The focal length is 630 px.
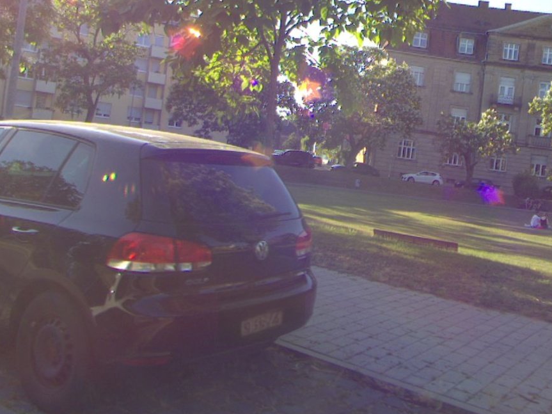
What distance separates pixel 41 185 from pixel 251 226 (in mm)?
1195

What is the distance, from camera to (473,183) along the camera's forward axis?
209 ft

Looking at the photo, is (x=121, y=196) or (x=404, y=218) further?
(x=404, y=218)

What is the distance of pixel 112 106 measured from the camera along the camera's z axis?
72.1 m

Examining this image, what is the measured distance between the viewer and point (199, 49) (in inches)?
360

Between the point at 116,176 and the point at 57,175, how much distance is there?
0.41 m

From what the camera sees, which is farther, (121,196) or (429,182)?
(429,182)

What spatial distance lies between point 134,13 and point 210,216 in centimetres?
738

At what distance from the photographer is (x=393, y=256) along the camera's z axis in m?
8.50

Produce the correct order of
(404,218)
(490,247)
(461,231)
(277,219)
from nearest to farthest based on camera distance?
(277,219) → (490,247) → (461,231) → (404,218)

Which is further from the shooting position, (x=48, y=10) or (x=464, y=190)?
(x=464, y=190)

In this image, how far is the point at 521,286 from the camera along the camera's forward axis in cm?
723

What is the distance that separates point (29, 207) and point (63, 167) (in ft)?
0.89

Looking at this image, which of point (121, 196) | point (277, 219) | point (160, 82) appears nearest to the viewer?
point (121, 196)

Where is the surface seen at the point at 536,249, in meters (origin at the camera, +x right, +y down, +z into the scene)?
(9.26, 1.50, 21.52)

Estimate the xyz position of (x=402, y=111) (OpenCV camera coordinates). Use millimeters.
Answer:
(9875, -7163, 47892)

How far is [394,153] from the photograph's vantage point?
6969 cm

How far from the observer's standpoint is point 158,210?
334 cm

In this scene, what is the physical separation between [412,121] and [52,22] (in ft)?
114

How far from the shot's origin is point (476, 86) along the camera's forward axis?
68.1m

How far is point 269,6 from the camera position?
8217mm

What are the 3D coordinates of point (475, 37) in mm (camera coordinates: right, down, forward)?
(22464, -18310, 67775)

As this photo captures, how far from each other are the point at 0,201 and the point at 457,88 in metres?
75.9
